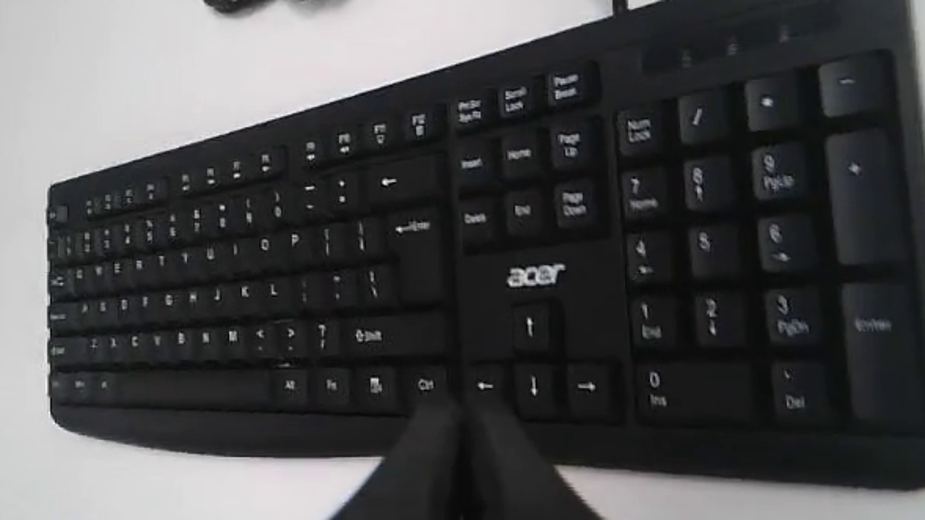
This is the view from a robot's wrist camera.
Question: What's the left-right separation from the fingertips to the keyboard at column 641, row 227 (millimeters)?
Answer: 57 right

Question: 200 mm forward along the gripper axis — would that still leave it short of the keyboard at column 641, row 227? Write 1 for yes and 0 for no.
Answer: 0

